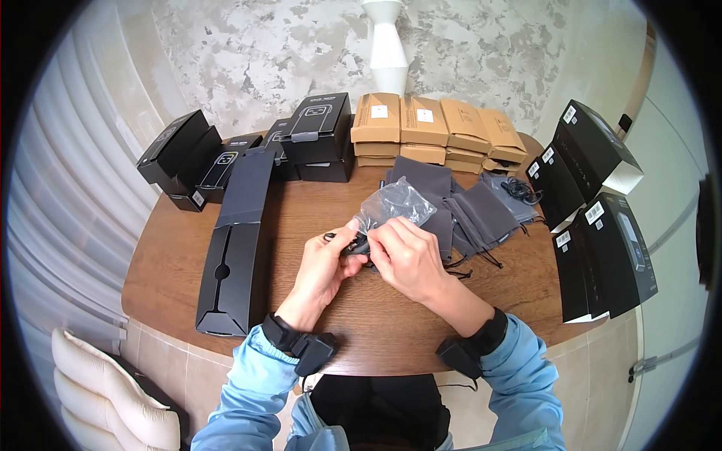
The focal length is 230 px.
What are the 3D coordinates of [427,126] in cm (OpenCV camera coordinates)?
(12.0, -19.6, 38.4)

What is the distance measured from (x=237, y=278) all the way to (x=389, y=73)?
1.078 meters

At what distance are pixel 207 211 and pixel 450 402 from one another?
1.150 meters

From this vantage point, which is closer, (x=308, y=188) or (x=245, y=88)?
(x=308, y=188)

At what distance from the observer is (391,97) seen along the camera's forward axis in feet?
1.399

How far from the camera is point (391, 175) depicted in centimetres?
42.2

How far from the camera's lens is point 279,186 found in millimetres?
431

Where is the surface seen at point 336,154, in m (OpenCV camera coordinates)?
(-0.047, -0.138, 0.394)

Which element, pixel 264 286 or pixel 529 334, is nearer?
pixel 529 334

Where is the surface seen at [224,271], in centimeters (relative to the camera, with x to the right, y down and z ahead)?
(-20.0, 5.7, 28.9)

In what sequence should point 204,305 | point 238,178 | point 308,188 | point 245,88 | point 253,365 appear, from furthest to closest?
point 245,88, point 308,188, point 238,178, point 204,305, point 253,365

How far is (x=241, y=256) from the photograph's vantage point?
0.306 meters

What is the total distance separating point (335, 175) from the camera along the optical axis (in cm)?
43.8

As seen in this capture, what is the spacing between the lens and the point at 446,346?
0.818ft

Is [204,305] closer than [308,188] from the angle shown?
Yes

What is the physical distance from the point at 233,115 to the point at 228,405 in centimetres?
179.0

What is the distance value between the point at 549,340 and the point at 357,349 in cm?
32.4

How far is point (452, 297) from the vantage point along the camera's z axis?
0.822 feet

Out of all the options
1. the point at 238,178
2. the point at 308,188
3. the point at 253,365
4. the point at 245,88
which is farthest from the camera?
the point at 245,88

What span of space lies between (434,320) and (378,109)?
38.5 cm

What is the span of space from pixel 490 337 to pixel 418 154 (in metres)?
0.333

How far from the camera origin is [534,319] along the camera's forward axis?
0.930 feet

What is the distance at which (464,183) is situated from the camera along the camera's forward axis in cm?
44.2
